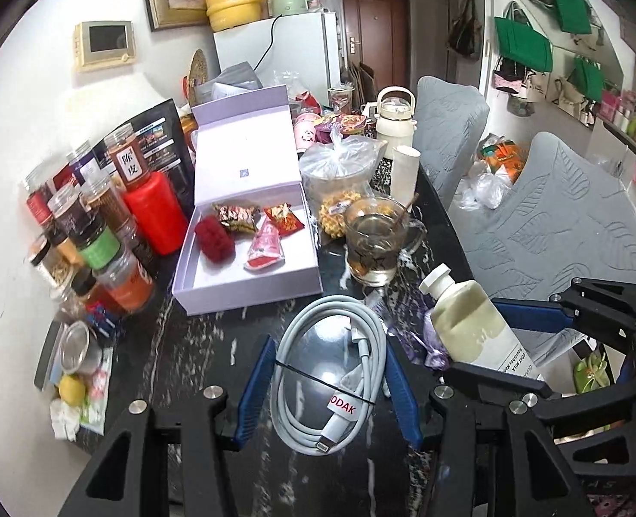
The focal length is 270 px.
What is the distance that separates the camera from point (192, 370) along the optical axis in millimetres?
319

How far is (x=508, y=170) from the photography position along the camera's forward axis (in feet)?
4.832

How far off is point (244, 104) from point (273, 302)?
45.2 centimetres

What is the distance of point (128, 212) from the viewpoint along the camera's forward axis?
0.378 metres

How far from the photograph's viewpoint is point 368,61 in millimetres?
2967

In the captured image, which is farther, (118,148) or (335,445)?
(118,148)

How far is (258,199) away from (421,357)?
40.3cm

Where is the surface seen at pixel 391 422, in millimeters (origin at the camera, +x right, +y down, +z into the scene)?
(85, 189, 254)

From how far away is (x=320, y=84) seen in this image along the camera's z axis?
0.947 meters

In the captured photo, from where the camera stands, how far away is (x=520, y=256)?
46.8 cm

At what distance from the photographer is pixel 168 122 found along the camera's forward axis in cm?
43.2

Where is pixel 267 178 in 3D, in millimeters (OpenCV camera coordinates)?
(-99, -158, 496)

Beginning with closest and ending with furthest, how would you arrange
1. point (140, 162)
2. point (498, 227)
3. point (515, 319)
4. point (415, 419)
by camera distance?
point (415, 419) → point (515, 319) → point (140, 162) → point (498, 227)

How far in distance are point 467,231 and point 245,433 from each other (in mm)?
1714

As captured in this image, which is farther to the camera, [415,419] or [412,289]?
[412,289]

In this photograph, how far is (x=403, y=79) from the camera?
3.115 meters

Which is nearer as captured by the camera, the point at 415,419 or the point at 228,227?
the point at 415,419

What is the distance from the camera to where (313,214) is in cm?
48.9

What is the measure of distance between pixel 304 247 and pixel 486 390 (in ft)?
1.266

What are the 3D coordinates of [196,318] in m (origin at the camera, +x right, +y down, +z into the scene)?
(-0.192, 0.092, 0.378)

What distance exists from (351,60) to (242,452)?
4.138 meters

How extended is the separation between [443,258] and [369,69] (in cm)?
134.6

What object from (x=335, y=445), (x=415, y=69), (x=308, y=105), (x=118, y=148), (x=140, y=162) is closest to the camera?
(x=335, y=445)
